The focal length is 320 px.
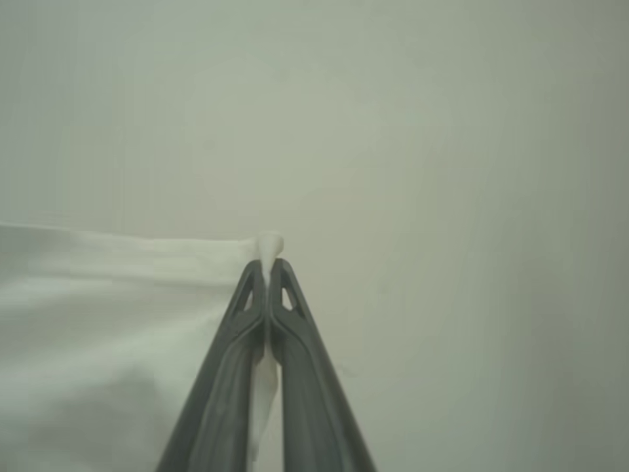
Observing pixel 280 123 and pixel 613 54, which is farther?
pixel 613 54

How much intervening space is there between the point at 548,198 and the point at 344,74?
33.5cm

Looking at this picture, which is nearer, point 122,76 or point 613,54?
point 122,76

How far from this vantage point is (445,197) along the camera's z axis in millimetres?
469

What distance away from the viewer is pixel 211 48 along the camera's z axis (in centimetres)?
47.3

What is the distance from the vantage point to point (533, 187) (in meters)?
0.479

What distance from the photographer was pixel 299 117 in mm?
465

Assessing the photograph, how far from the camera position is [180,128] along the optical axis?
0.444 meters

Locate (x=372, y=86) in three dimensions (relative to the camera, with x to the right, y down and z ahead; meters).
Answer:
(0.081, -0.213, 0.482)

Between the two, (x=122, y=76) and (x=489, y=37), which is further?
(x=489, y=37)

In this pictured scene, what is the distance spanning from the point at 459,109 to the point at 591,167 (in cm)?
20.7

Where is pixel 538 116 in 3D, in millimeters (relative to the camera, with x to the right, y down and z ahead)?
(321, -171, 498)

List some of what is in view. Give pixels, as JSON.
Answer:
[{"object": "garment", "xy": [76, 340]}]

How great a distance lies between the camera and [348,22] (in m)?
0.498

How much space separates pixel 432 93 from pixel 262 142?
0.821 ft

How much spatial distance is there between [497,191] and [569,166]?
0.115 metres

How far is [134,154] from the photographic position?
43.0 cm

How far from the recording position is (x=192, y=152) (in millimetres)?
442
